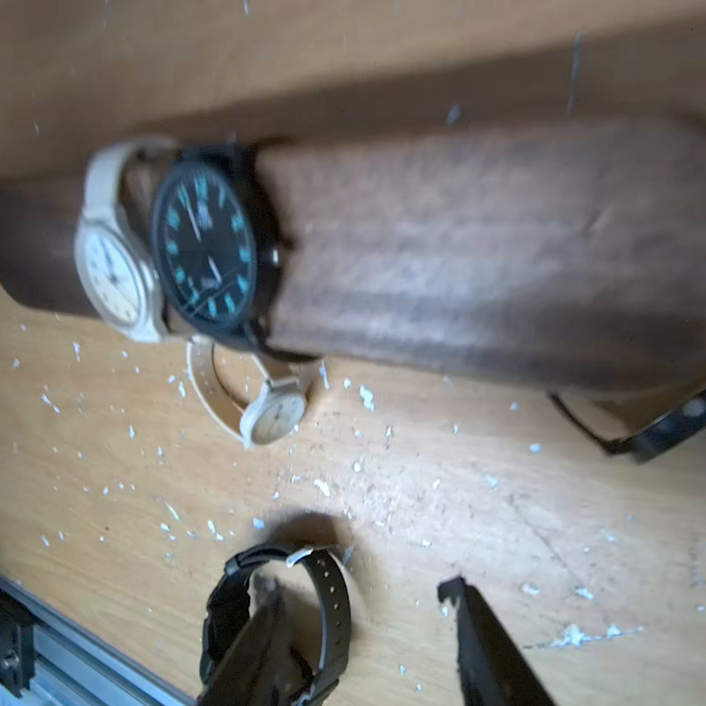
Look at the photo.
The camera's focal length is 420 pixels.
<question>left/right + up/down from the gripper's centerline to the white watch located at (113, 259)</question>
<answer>0.075m left, then 0.060m up</answer>
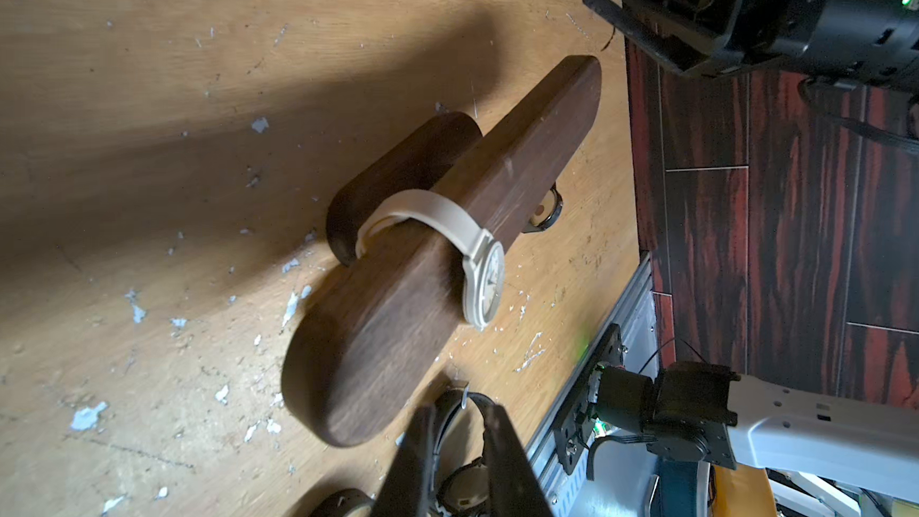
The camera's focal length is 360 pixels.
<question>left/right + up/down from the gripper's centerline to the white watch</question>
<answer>0.013m left, then 0.033m up</answer>
